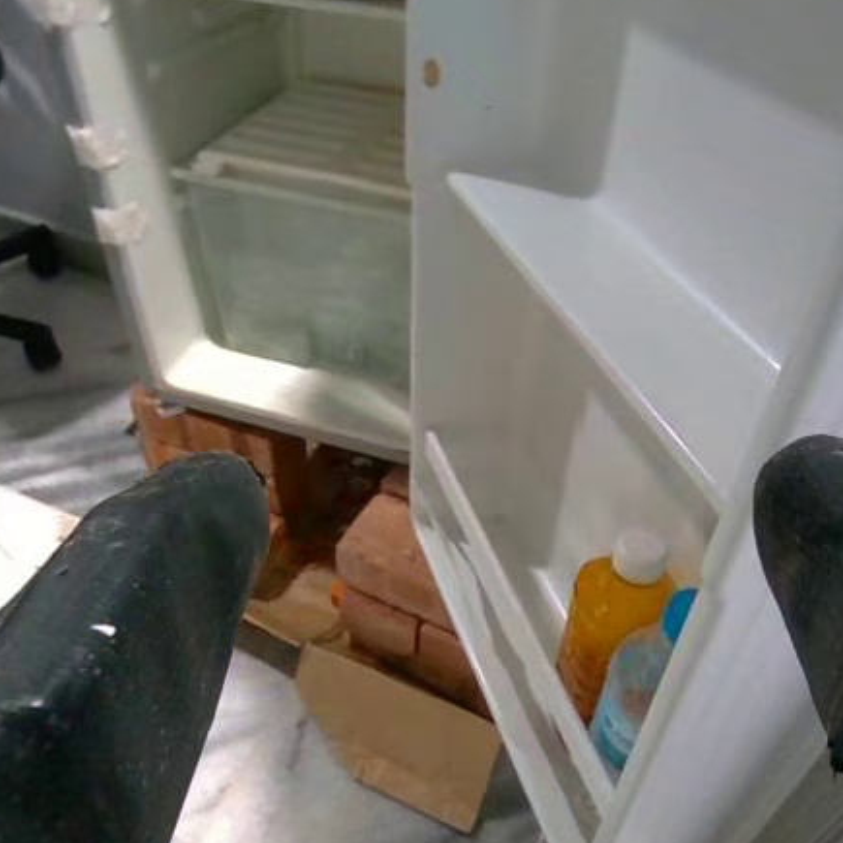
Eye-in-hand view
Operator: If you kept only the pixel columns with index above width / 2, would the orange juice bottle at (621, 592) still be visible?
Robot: yes
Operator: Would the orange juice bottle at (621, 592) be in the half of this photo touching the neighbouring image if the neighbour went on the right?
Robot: yes
